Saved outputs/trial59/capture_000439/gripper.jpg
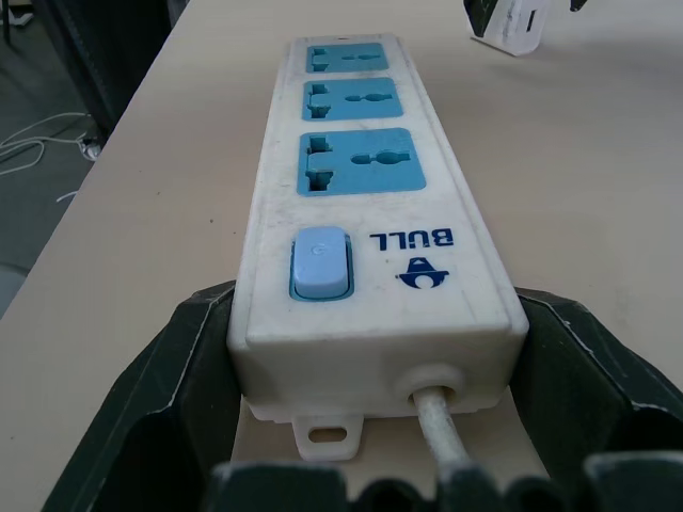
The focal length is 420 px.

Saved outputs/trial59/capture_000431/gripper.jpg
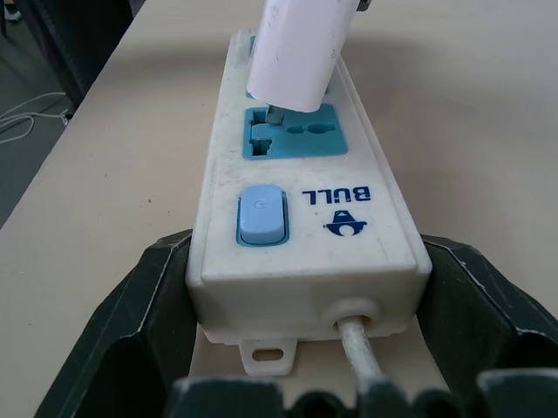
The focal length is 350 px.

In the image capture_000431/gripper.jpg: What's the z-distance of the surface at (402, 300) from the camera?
roughly 8.1 cm
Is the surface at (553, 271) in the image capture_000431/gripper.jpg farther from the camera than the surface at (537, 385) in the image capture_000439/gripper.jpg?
yes
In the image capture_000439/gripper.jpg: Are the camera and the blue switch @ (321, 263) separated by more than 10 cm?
no
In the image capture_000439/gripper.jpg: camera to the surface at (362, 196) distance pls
roughly 10.3 cm
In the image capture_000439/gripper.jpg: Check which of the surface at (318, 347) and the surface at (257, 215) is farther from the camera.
the surface at (257, 215)
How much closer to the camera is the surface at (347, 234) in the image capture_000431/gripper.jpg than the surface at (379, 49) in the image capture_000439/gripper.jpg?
9.3 cm
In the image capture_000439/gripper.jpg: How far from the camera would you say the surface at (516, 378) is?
roughly 8.3 cm
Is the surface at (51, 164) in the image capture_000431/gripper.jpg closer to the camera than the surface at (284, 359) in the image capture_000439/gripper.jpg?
no
